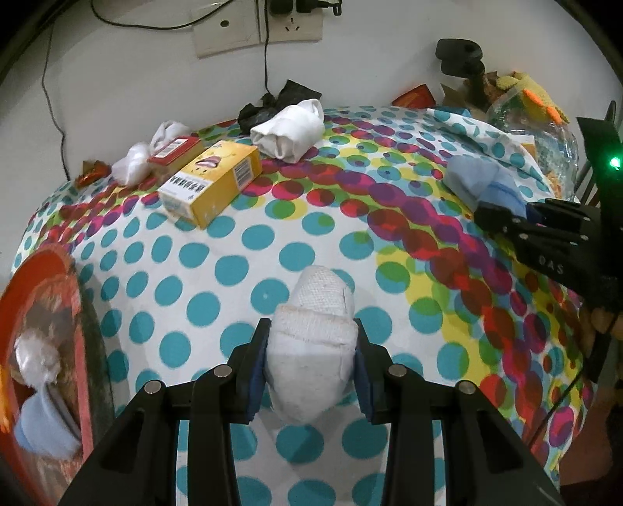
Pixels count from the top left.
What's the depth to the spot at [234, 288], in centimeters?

15.2 cm

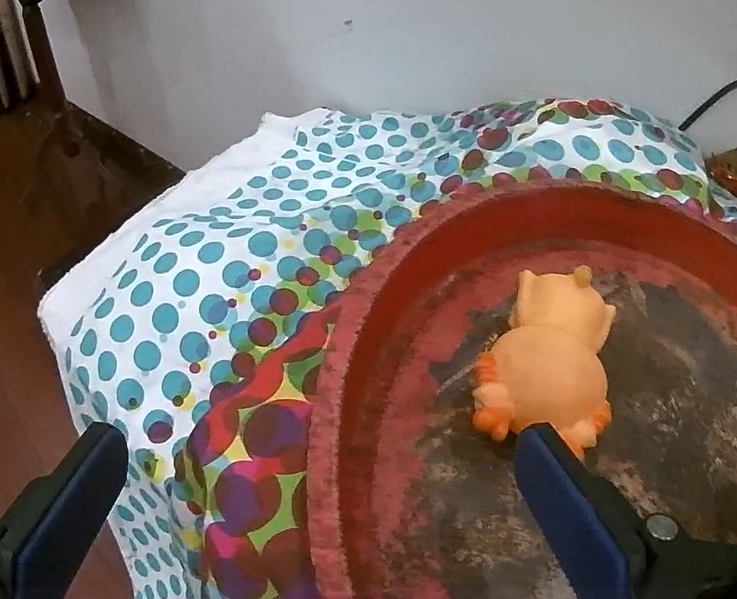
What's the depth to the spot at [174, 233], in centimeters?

41.8 cm

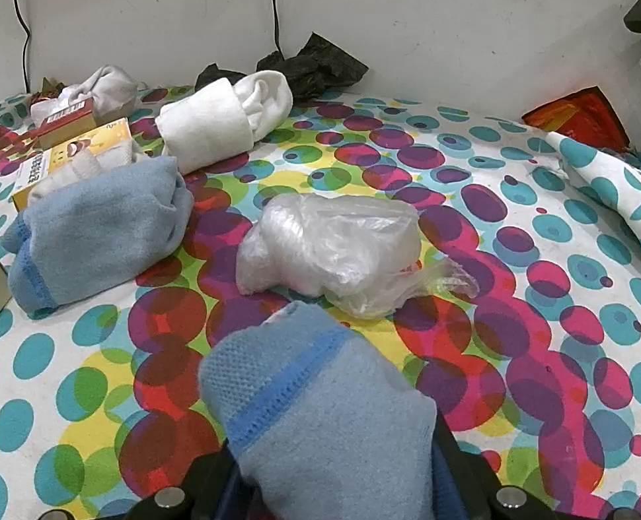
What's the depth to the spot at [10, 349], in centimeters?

15.0 cm

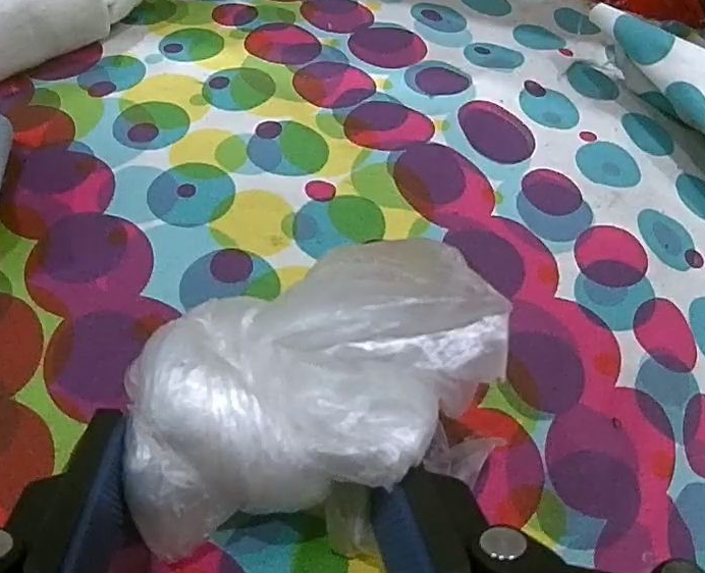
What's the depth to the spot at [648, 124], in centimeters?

22.3 cm

